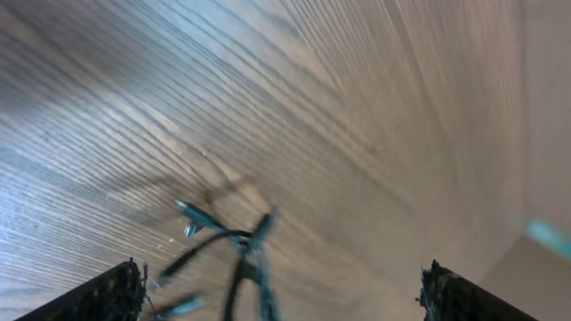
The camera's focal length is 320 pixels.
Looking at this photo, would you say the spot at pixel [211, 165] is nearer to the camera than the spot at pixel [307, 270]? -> yep
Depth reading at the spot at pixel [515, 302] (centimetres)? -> 81.9 centimetres
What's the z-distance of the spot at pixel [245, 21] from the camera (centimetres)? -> 23.1 centimetres
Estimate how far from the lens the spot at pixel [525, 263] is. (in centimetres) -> 85.0 centimetres
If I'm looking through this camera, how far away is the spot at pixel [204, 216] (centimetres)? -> 29.3 centimetres
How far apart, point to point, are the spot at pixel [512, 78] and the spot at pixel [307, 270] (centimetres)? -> 39.9 centimetres
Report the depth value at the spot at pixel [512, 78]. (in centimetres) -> 45.8 centimetres
